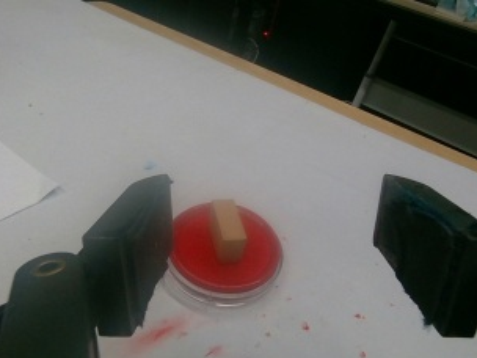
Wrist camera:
Operator: Let me know whether the block at <226, 231> exceeds 0.05 meters in width. (Y/N)
Robot: N.
Operator: depth from camera for the block at <226, 231>
(in metres)
Robot: 0.203 meters.
Operator: Quick question, how long is the block at <226, 231> in metres?
Robot: 0.040 meters.
